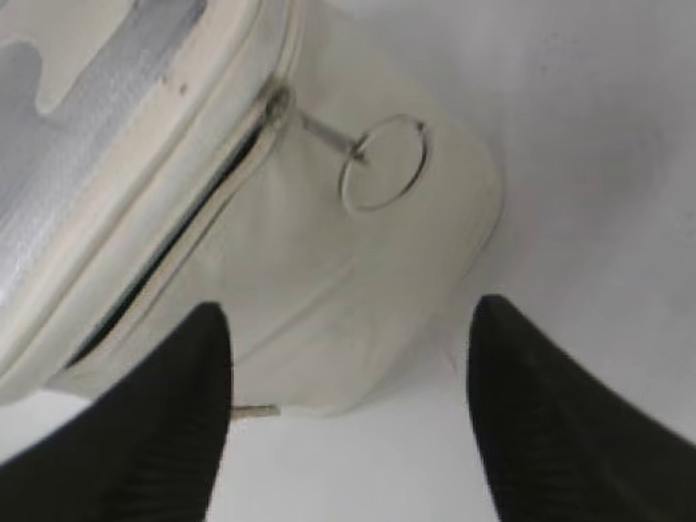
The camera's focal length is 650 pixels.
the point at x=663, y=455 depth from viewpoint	2.9in.
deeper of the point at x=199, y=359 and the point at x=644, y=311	The point at x=644, y=311.
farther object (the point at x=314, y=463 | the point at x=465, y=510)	The point at x=314, y=463.
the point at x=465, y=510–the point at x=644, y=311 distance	3.5in.
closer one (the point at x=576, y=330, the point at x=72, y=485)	The point at x=72, y=485.
